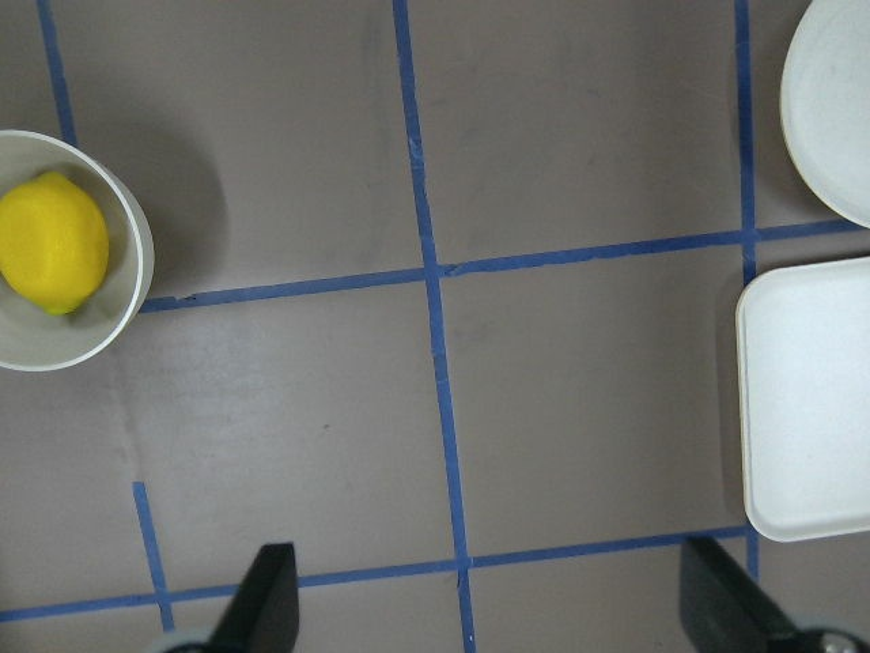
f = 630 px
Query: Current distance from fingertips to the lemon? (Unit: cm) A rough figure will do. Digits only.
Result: 37
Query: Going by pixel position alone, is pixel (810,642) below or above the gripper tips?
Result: below
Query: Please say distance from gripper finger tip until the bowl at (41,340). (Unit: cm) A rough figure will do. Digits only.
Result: 40
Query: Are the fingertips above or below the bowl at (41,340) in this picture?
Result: below
